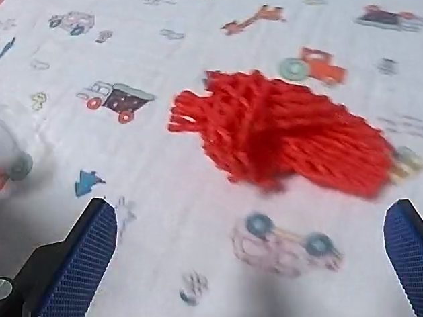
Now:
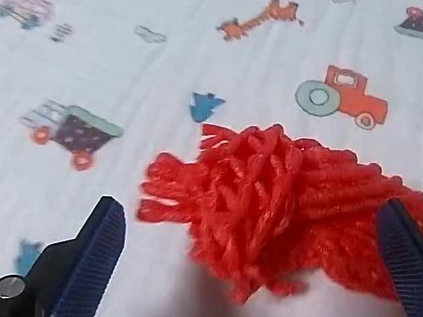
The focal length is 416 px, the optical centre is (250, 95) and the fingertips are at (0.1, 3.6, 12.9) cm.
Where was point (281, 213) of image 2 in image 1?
[259, 115]
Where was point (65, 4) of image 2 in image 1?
[103, 16]
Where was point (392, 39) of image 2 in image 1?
[353, 28]
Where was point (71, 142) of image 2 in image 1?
[116, 106]
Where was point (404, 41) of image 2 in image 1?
[362, 29]
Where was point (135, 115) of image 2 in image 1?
[164, 86]
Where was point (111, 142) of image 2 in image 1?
[147, 104]
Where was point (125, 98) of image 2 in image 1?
[155, 75]
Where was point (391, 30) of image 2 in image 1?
[353, 22]
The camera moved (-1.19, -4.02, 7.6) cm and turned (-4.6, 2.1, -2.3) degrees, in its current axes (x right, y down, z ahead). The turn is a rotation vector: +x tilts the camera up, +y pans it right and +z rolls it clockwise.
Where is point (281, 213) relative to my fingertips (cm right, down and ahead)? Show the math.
Same point in image 1: (259, 115)
Lens distortion: small
Without the rotation = (259, 115) rotated by (4.6, -2.1, 2.3) degrees = (244, 82)
Parallax in y = 82 - 213 = -131 px
Pixels from centre = 82 - 95 = -13 px
Depth = (focal length × move down - pixels from centre × move ahead) / parallax = (416 × (-4.02) - (-13) × 7.6) / (-131) = (-1672.32 - (-98.8)) / (-131) = -1573.52 / (-131) = 12.0 cm
Right of the camera = (x - centre x) × depth / focal length = (281 - 250) × 12.0 / 416 = 0.9 cm
Down from the camera = (y - centre y) × depth / focal length = (213 - 95) × 12.0 / 416 = 3.4 cm
From the fingertips = (right, down, depth) - fingertips = (0.9, 3.4, 12.0) - (0.1, 3.6, 12.9) = (0.8, -0.2, -0.9) cm
Between the fingers? yes
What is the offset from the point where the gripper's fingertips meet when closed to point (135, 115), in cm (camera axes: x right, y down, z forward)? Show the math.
Same point in image 1: (164, 86)
Lens distortion: small
Without the rotation = (164, 86) rotated by (4.6, -2.1, 2.3) degrees = (149, 48)
Parallax in y = 48 - 115 = -67 px
Pixels from centre = 48 - 95 = -47 px
Depth = (focal length × move down - pixels from centre × move ahead) / parallax = (416 × (-4.02) - (-47) × 7.6) / (-67) = (-1672.32 - (-357.2)) / (-67) = -1315.12 / (-67) = 19.6 cm
Right of the camera = (x - centre x) × depth / focal length = (135 - 250) × 19.6 / 416 = -5.4 cm
Down from the camera = (y - centre y) × depth / focal length = (115 - 95) × 19.6 / 416 = 0.9 cm
From the fingertips = (right, down, depth) - fingertips = (-5.4, 0.9, 19.6) - (0.1, 3.6, 12.9) = (-5.5, -2.7, 6.7) cm
Between the fingers? no
